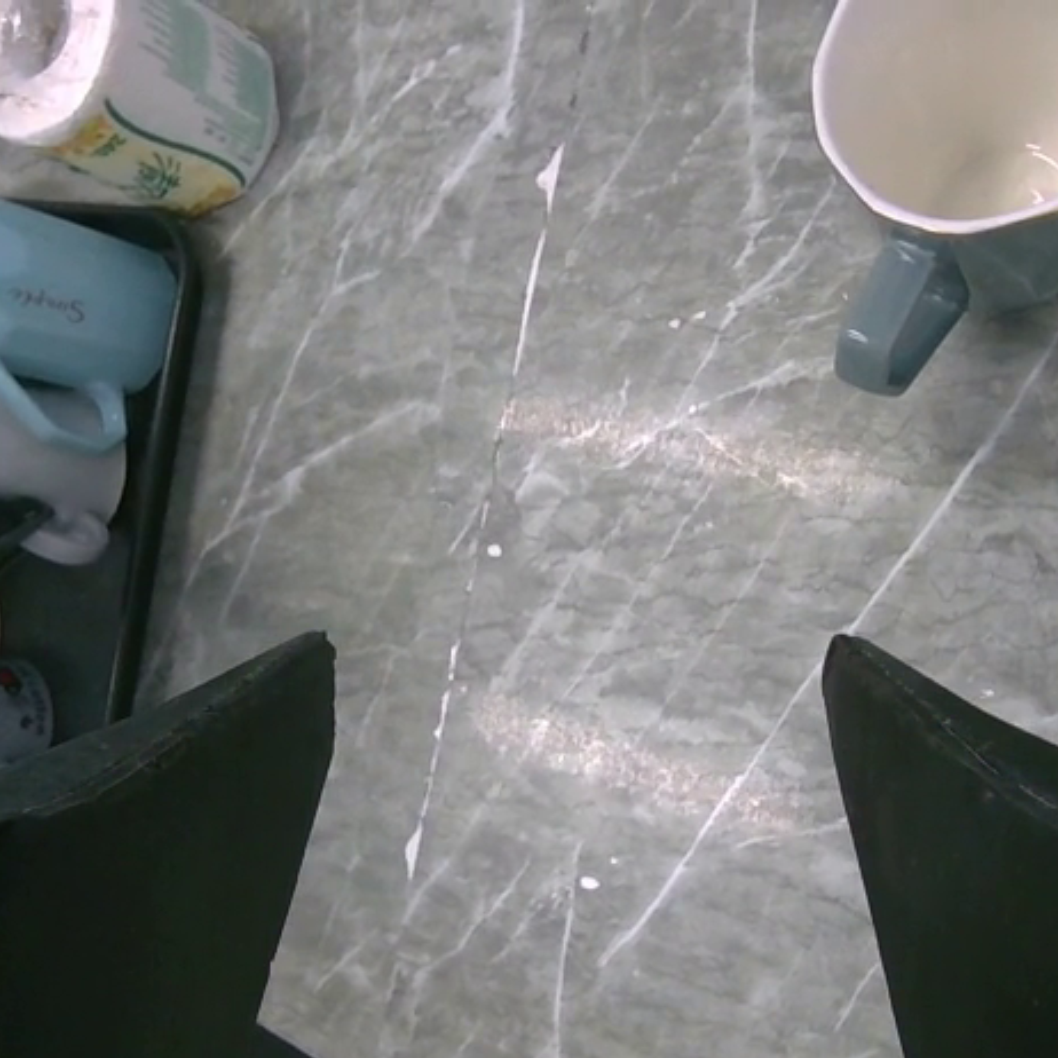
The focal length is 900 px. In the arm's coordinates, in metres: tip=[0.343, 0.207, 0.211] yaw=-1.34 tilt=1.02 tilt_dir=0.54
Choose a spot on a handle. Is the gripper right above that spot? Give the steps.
Handle: pixel (910, 298)
Going straight down, the gripper lands at: (841, 632)
Gap right in the image ≈ 0.041 m
Gap up in the image ≈ 0.085 m
Image right, in the arm's axes = (cos(yaw), sin(yaw)) = (cos(-1.34), sin(-1.34)) = (0.229, -0.973)
Image up, in the arm's axes = (-sin(yaw), cos(yaw)) = (0.973, 0.229)
Move = gap right × image right + gap up × image up = 0.041 × (0.229, -0.973) + 0.085 × (0.973, 0.229) = (0.092, -0.020) m
Target = tip + move = (0.343, 0.207) + (0.092, -0.020) = (0.435, 0.187) m
Length of the move = √(0.092² + (-0.020)²) = 0.094 m
Lined up (within 0.02 m)? 0.094 ≥ 0.02, so no
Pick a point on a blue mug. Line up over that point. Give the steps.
Blue mug: pixel (21, 291)
Going straight down, the gripper lands at: (841, 632)
Gap right in the image ≈ -0.346 m
Gap up in the image ≈ 0.151 m
Image right, in the arm's axes = (cos(yaw), sin(yaw)) = (cos(-1.34), sin(-1.34)) = (0.229, -0.973)
Image up, in the arm's axes = (-sin(yaw), cos(yaw)) = (0.973, 0.229)
Move = gap right × image right + gap up × image up = -0.346 × (0.229, -0.973) + 0.151 × (0.973, 0.229) = (0.068, 0.371) m
Target = tip + move = (0.343, 0.207) + (0.068, 0.371) = (0.411, 0.578) m
Length of the move = √(0.068² + 0.371²) = 0.377 m
Lined up already (within 0.02 m)? 0.377 ≥ 0.02, so no
